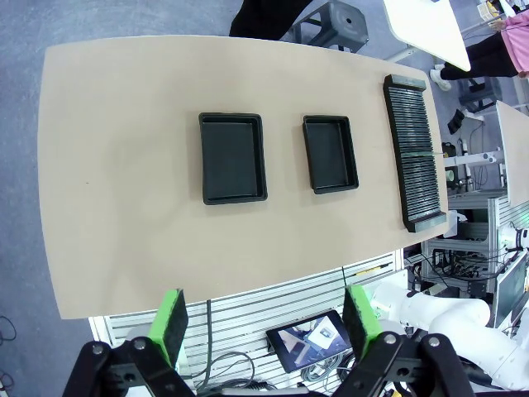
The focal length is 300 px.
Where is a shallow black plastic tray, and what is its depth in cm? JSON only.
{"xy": [234, 178], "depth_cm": 64.1}
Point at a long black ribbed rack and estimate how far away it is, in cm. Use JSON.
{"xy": [423, 214], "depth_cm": 85.2}
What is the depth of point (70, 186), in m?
0.51
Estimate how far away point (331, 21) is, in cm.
135.4
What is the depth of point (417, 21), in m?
0.94
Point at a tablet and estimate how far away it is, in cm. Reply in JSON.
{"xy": [303, 342], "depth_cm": 78.6}
